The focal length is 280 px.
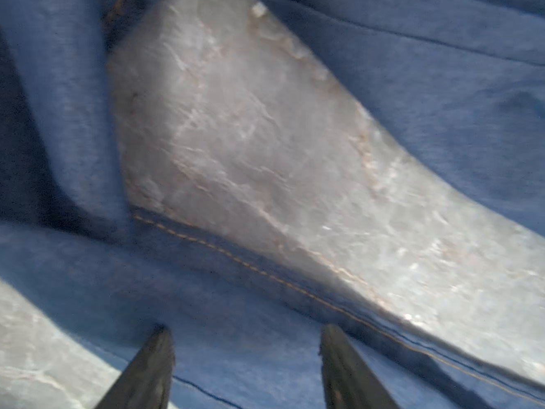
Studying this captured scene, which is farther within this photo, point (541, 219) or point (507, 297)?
point (507, 297)

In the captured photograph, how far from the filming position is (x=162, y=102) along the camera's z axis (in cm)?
9.9

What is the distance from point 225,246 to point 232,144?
0.137 ft

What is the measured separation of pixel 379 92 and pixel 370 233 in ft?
0.203

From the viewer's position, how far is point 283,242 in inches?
5.15

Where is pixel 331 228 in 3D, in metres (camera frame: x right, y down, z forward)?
(0.027, 0.010, 0.136)

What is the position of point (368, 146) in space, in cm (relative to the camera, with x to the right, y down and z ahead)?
(4.2, -2.4, 12.8)

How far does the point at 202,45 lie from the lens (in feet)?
0.318

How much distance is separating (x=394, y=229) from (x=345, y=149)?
4.8 centimetres

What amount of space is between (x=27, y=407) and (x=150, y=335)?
8.7 centimetres

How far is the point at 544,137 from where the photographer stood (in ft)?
0.426

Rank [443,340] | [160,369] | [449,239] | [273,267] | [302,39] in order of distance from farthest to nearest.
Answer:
[443,340] > [449,239] > [273,267] > [302,39] > [160,369]

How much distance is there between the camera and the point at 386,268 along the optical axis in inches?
5.99

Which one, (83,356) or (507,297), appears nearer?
(83,356)

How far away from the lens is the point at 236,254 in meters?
0.124

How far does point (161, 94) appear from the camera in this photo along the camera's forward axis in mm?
98

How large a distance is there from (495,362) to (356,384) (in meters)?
0.177

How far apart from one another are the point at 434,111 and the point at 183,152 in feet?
0.336

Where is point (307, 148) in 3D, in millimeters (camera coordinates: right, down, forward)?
(14, -23, 121)

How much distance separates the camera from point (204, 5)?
93 mm

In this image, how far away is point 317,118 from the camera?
0.387 feet

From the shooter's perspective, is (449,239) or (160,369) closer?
(160,369)

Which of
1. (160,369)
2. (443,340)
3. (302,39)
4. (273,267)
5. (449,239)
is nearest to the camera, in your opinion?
(160,369)
